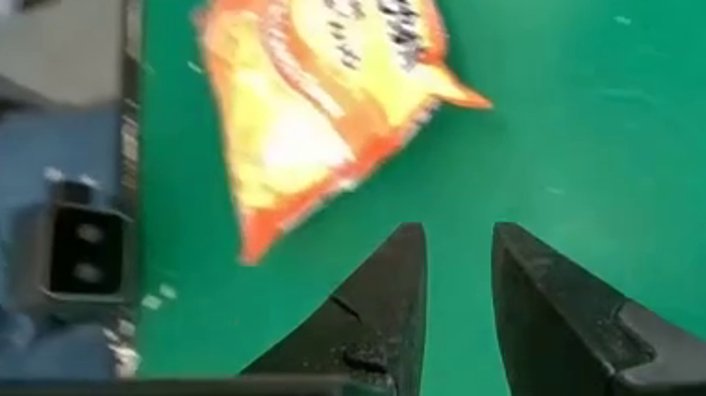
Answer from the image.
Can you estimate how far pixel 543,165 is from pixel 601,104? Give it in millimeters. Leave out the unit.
31
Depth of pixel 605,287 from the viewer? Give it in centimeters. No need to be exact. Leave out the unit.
8
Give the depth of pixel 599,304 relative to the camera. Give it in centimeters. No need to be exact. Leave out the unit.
7
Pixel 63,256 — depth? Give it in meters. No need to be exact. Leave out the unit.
0.27
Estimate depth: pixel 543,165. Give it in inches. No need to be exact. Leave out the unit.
9
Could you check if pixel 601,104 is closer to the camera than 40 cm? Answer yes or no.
yes
